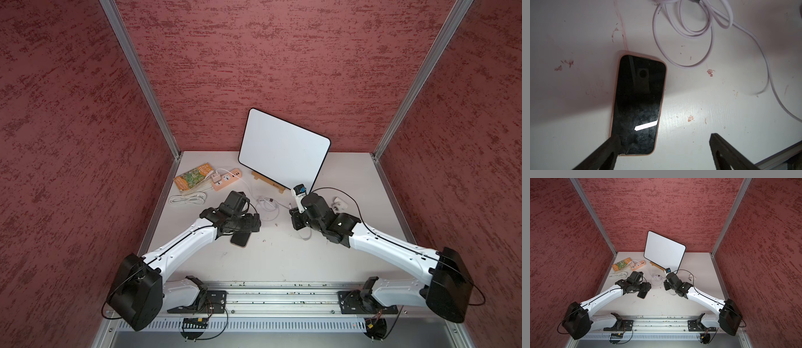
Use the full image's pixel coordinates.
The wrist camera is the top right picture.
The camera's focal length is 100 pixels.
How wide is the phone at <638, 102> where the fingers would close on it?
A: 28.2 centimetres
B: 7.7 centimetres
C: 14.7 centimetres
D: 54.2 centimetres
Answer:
B
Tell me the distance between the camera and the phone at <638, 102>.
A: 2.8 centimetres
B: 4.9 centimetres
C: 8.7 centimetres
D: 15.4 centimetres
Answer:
D
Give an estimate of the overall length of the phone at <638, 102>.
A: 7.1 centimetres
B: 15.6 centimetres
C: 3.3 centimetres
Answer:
B
